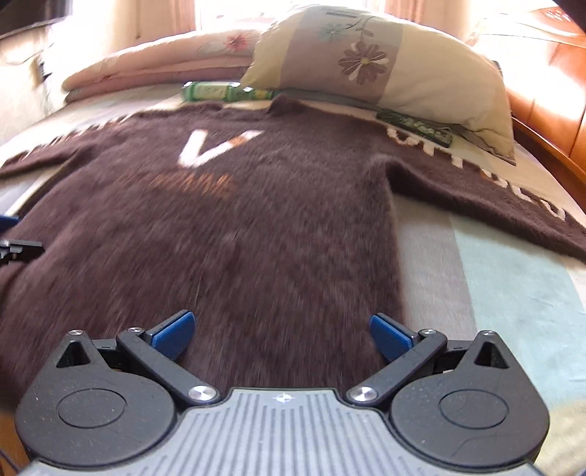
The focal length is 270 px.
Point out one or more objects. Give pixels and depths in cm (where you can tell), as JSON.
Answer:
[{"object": "wooden headboard", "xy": [549, 110]}, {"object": "pillow", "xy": [385, 62], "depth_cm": 49.5}]

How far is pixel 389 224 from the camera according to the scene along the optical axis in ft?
0.695

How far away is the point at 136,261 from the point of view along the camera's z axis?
0.623 feet

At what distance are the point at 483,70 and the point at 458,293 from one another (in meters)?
0.655

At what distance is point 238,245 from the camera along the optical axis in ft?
0.680

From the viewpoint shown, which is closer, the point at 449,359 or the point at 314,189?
the point at 449,359

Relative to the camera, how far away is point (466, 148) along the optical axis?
18.61 inches

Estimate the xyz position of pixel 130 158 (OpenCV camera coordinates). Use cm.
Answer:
(-21.7, -12.9, 32.5)

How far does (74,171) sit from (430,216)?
0.479m

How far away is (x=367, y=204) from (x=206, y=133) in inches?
11.27

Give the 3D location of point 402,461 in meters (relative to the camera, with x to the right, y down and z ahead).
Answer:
(0.023, 0.041, 0.037)

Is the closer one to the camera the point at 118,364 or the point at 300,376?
the point at 118,364

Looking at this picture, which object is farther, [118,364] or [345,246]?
[345,246]

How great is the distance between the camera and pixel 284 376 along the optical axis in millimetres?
136

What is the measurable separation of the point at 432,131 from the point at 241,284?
55.2 cm

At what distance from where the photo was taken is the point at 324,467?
38 millimetres

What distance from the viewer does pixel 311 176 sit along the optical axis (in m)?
0.275

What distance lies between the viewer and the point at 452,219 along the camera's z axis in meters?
0.259
